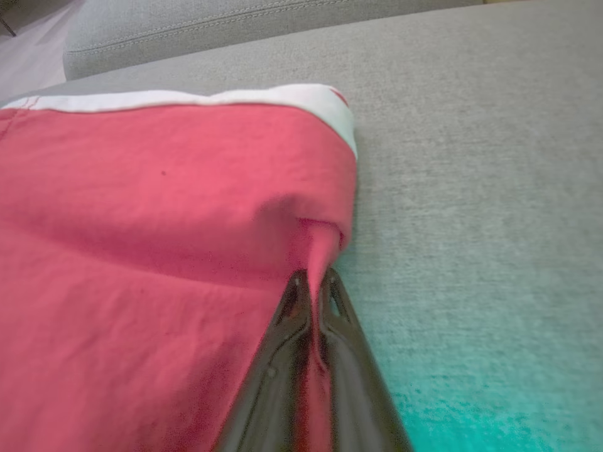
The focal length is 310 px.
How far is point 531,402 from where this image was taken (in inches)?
2.95

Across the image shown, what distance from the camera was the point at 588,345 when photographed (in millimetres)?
78

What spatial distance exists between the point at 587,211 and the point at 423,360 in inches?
2.96

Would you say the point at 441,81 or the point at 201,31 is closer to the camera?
the point at 441,81

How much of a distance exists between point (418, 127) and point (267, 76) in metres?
0.108

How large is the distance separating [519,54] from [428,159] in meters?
0.084

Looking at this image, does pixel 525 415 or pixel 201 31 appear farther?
pixel 201 31

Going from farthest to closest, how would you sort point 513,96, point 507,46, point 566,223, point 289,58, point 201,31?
point 201,31 → point 289,58 → point 507,46 → point 513,96 → point 566,223

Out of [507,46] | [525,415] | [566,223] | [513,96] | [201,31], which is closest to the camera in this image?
[525,415]

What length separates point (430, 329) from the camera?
0.298 feet

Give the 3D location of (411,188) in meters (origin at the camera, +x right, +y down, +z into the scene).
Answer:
(0.043, -0.014, 0.121)

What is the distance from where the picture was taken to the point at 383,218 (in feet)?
0.381

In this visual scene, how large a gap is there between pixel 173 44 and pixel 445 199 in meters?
0.412

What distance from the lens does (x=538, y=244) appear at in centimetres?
9.7

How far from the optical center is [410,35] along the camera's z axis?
18.8 centimetres

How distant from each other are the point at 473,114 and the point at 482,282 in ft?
0.262

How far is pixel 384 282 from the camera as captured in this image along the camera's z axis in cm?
10.2

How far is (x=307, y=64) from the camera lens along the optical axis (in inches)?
7.74

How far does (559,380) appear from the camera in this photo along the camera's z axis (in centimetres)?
7.6

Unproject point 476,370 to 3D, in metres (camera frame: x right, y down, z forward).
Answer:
(0.049, 0.041, 0.082)

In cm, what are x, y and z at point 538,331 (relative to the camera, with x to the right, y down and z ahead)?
(6.8, 3.0, 8.3)

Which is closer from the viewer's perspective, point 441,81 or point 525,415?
point 525,415

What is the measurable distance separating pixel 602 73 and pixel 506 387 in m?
0.146
